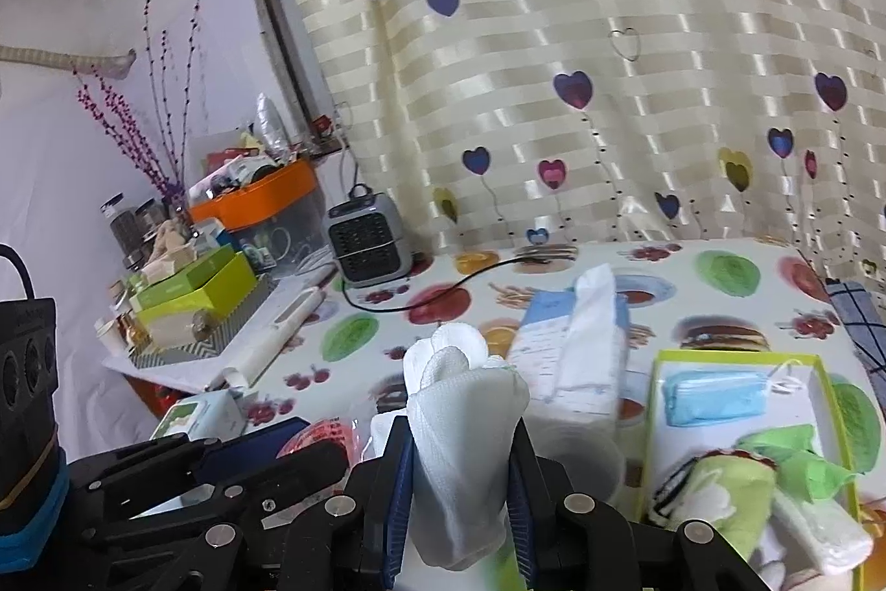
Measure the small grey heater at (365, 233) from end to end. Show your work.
Physical size ≈ 13.8 cm
Endpoints: (351, 196), (384, 281)
Size in pixels = sqrt((384 - 351)^2 + (281 - 196)^2) = 91 px
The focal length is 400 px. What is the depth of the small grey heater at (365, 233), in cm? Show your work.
Depth = focal length * physical size / size in pixels = 400 * 13.8 / 91 = 60.7 cm
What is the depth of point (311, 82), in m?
0.742
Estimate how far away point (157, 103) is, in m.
0.709
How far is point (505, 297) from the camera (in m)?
0.482
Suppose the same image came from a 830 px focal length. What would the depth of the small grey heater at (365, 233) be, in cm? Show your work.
Depth = focal length * physical size / size in pixels = 830 * 13.8 / 91 = 125.9 cm
